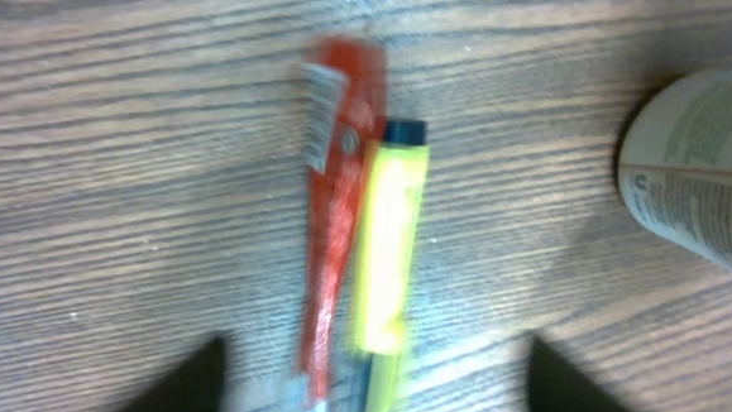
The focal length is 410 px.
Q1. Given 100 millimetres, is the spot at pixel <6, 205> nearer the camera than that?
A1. nope

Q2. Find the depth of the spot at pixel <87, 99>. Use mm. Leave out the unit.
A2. 137

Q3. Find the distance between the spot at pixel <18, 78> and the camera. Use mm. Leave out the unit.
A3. 134

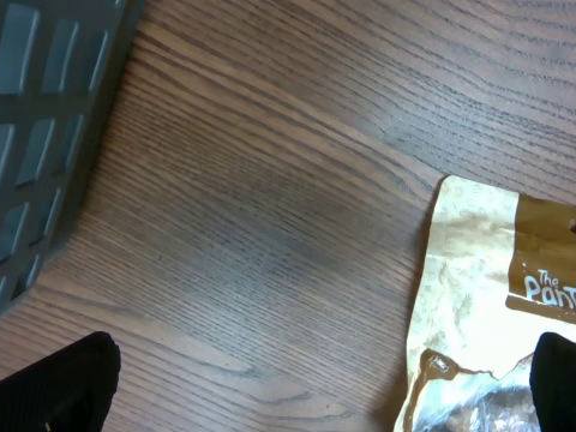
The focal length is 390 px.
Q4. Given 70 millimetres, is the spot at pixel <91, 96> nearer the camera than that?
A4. nope

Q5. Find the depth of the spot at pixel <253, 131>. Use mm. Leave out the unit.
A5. 216

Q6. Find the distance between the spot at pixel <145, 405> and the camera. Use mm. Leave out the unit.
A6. 275

